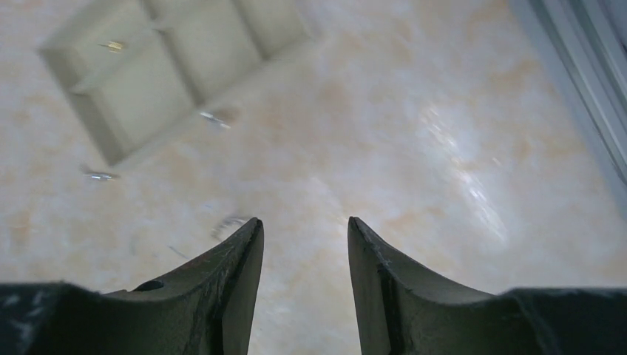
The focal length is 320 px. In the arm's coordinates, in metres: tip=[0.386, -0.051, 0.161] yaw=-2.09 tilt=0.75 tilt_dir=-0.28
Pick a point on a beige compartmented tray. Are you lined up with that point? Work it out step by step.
Beige compartmented tray: at (146, 57)
Going straight down, the gripper lands at: (342, 179)
Error right in the picture ≈ -0.184 m
Error up in the picture ≈ 0.111 m
Picture right, in the arm's axes = (cos(yaw), sin(yaw)) = (cos(-2.09), sin(-2.09)) = (-0.496, -0.868)
Picture up, in the arm's axes = (-sin(yaw), cos(yaw)) = (0.868, -0.496)
Move = error right * picture right + error up * picture up = -0.184 * (-0.496, -0.868) + 0.111 * (0.868, -0.496) = (0.188, 0.105) m
Target = tip + move = (0.386, -0.051) + (0.188, 0.105) = (0.574, 0.054) m
Distance to move = sqrt(0.188^2 + 0.105^2) = 0.215 m
Lined up (within 0.02 m)? 0.215 >= 0.02, so no
